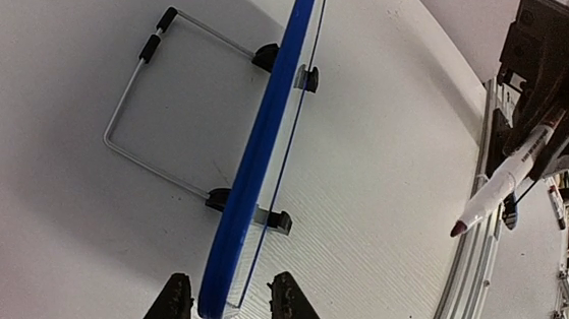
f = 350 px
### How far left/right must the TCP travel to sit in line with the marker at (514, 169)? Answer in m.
0.099 m right

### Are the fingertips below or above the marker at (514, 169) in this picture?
below

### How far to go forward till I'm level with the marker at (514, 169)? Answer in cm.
1.4 cm

